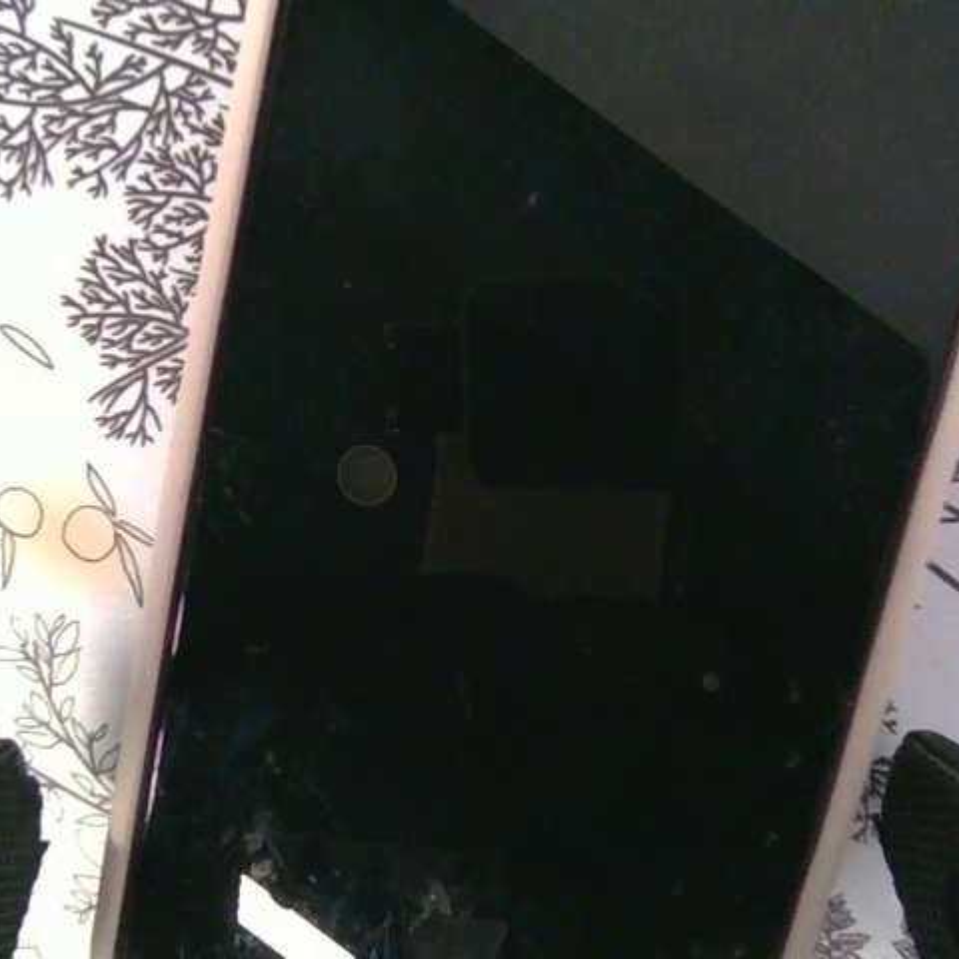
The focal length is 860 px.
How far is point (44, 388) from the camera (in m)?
0.10
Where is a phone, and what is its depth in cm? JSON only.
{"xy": [556, 484], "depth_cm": 8.9}
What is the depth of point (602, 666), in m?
0.09
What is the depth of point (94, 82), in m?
0.10
